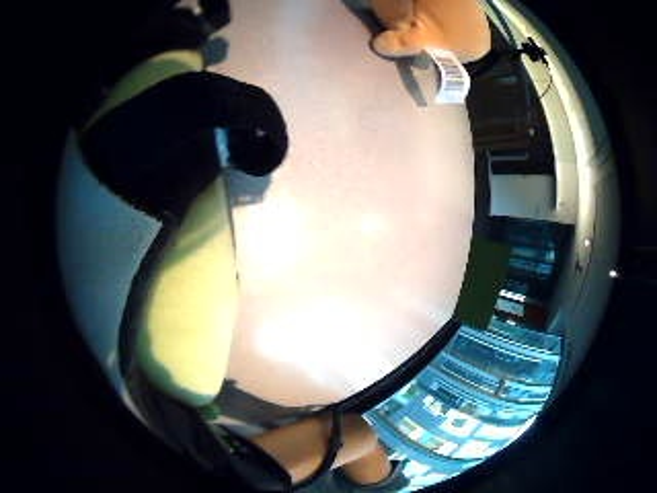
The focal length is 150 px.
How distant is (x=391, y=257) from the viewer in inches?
3.18

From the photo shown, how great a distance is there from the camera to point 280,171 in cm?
4.8

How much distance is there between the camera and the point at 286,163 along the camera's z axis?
0.049m
